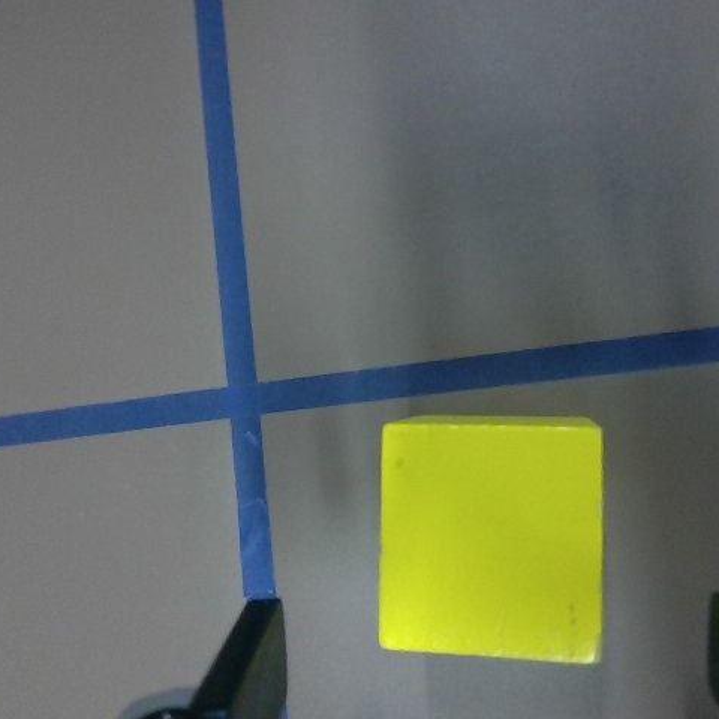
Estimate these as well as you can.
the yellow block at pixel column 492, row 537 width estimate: 5.3 centimetres.
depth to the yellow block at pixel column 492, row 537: 16.7 centimetres.
